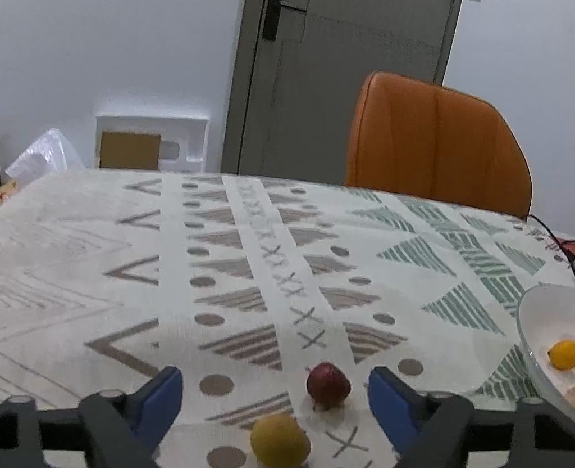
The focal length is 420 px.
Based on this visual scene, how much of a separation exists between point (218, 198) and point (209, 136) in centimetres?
126.6

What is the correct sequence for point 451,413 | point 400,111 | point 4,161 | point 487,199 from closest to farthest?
point 451,413 → point 400,111 → point 487,199 → point 4,161

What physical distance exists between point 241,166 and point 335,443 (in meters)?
1.573

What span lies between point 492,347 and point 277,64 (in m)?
1.480

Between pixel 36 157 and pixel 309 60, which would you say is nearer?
pixel 36 157

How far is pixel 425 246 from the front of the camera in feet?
1.354

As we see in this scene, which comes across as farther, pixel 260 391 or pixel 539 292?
pixel 539 292

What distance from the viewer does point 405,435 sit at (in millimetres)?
103

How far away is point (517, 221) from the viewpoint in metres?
0.571

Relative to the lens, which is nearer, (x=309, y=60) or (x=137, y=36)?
(x=137, y=36)

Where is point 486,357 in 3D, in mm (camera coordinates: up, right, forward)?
(-86, 144, 267)

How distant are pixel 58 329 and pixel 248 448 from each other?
5.25 inches

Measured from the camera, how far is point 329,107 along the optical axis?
1654 mm

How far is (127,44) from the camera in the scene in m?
1.396

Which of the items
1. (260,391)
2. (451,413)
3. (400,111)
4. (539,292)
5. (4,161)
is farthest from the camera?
(4,161)

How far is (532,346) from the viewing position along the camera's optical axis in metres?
0.255

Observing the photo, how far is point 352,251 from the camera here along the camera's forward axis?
37.3 cm

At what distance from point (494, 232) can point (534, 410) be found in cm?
47.4

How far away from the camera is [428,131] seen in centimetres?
79.4

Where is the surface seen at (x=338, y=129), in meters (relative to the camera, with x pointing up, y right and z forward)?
(0.438, 0.213, 1.697)

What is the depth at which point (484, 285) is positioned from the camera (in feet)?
1.191

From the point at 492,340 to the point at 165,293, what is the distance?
24.4 centimetres

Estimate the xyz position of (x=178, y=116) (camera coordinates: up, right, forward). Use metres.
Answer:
(0.463, -0.420, 1.546)
